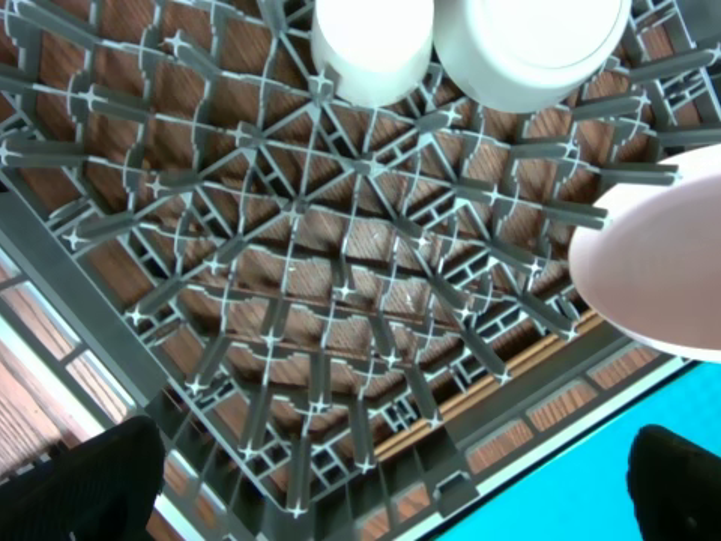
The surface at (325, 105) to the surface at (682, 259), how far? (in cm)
25.2
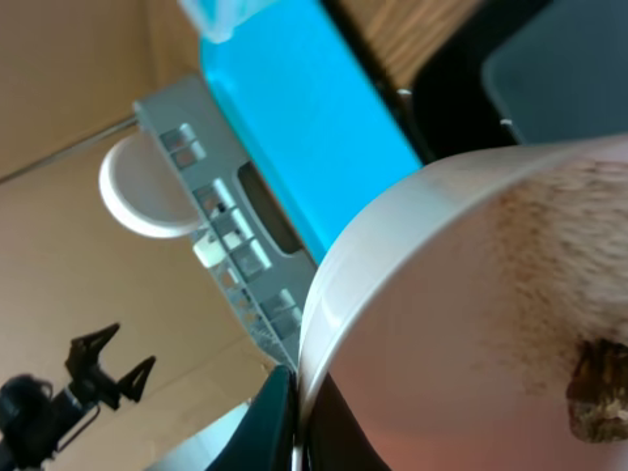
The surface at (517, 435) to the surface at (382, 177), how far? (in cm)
22.8
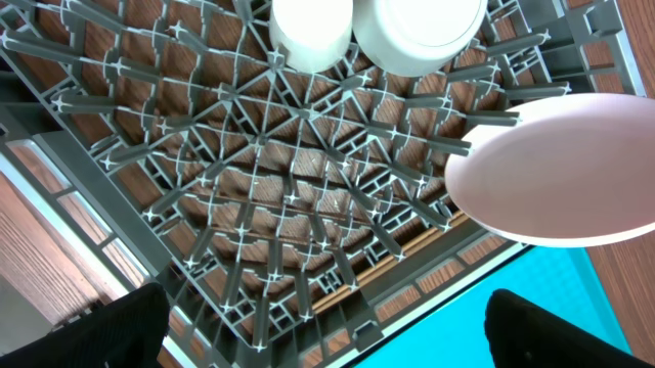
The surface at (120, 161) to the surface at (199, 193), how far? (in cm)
8.6
